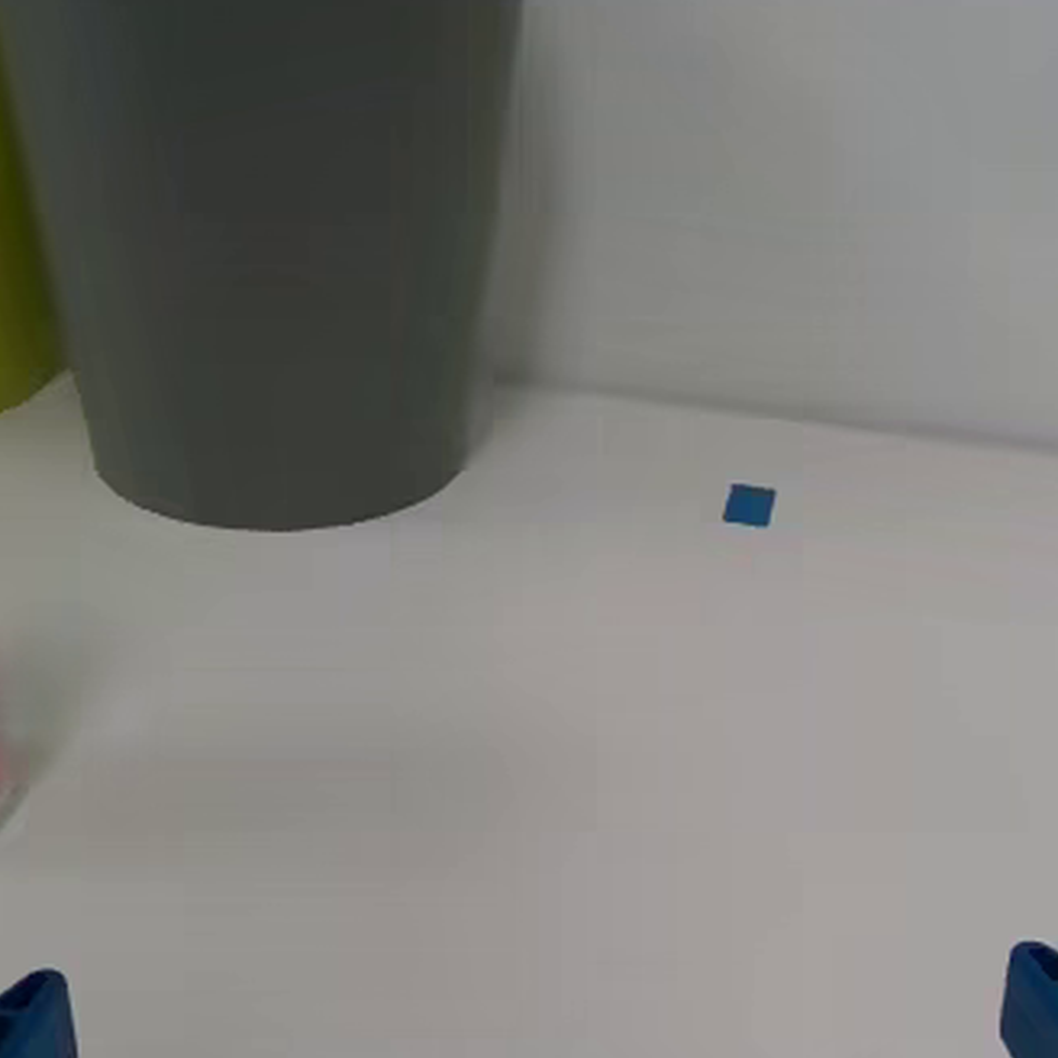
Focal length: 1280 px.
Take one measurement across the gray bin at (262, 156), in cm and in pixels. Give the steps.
Actual span: about 16.4 cm
Opposite edges: (29, 170), (496, 203)
Span in pixels = sqrt((496 - 29)^2 + (203 - 170)^2) = 468 px
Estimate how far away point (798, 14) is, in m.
0.51
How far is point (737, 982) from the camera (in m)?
0.30
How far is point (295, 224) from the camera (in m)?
0.42
